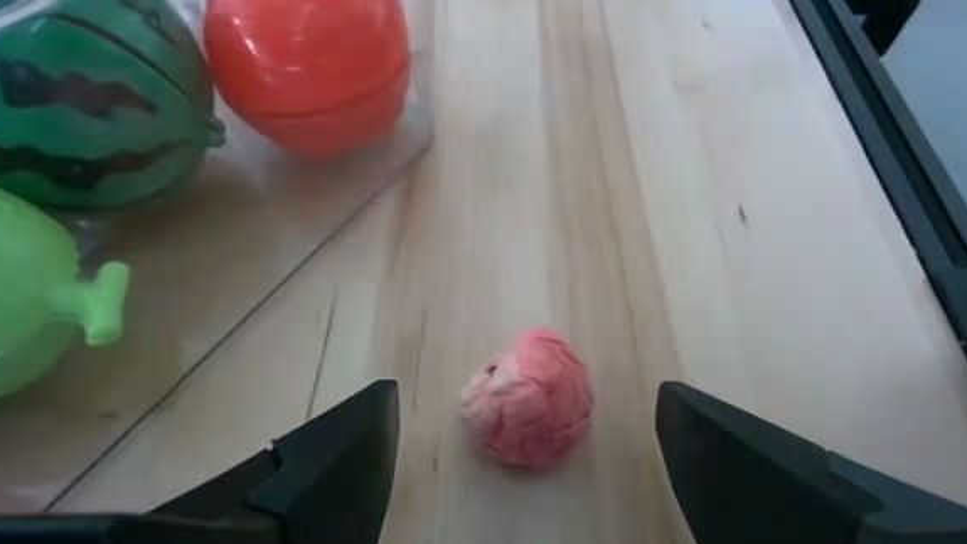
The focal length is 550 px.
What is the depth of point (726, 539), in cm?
8.2
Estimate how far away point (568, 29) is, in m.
0.207
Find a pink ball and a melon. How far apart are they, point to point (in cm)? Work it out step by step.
Pink ball: at (526, 398), depth ≈ 11.0 cm
Melon: at (80, 101), depth ≈ 11.0 cm
Offset in the image plane ≈ 10.9 cm
Depth offset = 11.0 − 11.0 = 0.0 cm
Distance = √(offset in the image plane² + depth offset²) = √(10.9² + 0.0²) = 10.9 cm
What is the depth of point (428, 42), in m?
0.204
